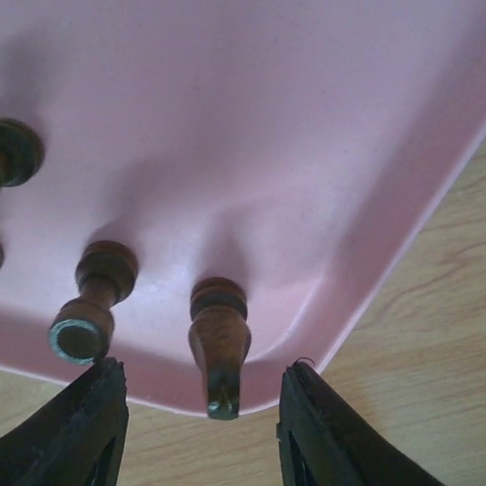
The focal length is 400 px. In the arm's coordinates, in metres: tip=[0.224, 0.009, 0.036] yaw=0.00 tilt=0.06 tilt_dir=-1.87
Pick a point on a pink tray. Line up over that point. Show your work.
Pink tray: at (270, 146)
Spot straight below the gripper: (207, 382)
Gap right in the image ≈ 0.014 m
Gap up in the image ≈ 0.050 m
Image right, in the arm's axes = (cos(yaw), sin(yaw)) = (cos(0.00), sin(0.00)) = (1.000, 0.000)
Image up, in the arm's axes = (-sin(yaw), cos(yaw)) = (0.000, 1.000)
Move = gap right * image right + gap up * image up = 0.014 * (1.000, 0.000) + 0.050 * (0.000, 1.000) = (0.014, 0.050) m
Target = tip + move = (0.224, 0.009) + (0.014, 0.050) = (0.238, 0.059) m
Distance to move = sqrt(0.014^2 + 0.050^2) = 0.052 m
Lined up before the move (within 0.02 m)? 0.052 >= 0.02, so no
